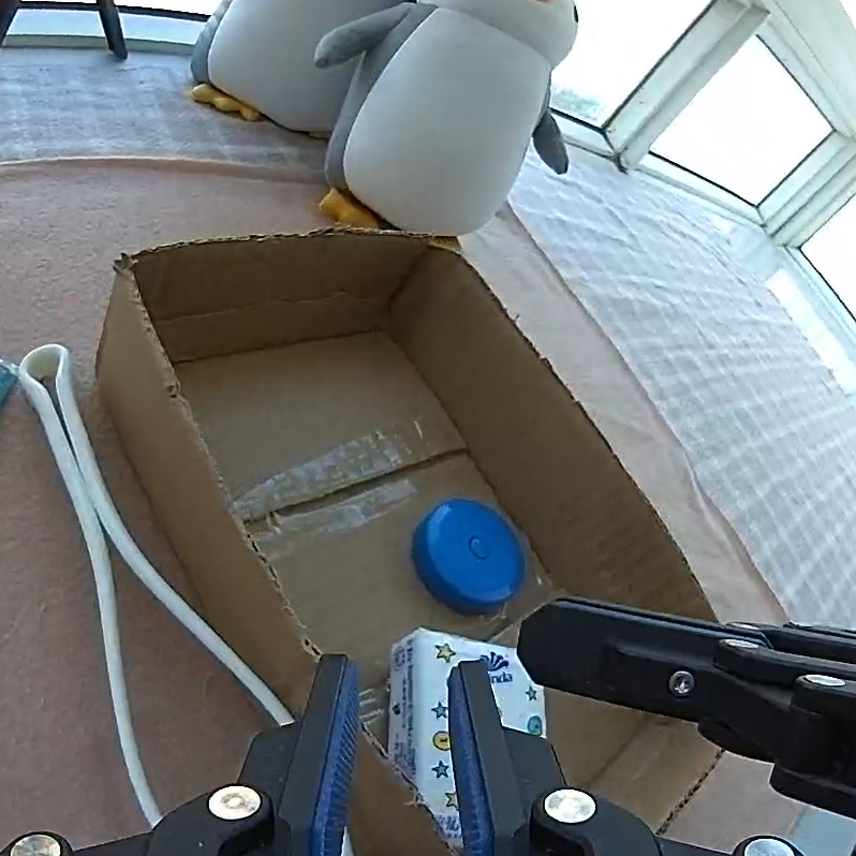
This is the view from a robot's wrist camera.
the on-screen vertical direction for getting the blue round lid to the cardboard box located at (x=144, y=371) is up
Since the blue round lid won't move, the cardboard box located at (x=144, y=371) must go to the right in the image to meet it.
